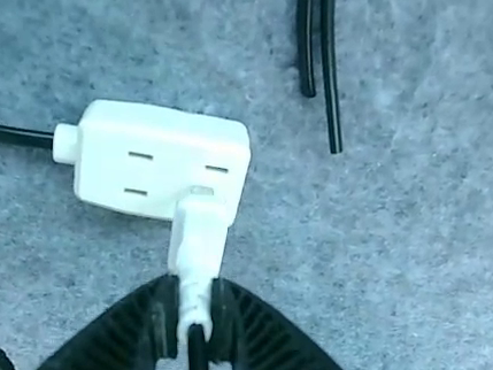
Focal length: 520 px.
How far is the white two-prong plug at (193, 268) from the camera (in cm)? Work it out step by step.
Real size: about 1.4 cm
Opposite edges: (168, 265), (217, 272)
Apparent size = sqrt((217 - 168)^2 + (272 - 265)^2) = 49 px
Distance from the camera = focal length * real size / apparent size = 520 * 1.4 / 49 = 14.9 cm
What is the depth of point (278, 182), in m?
0.175
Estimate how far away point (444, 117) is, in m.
0.166
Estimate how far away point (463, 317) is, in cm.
20.6
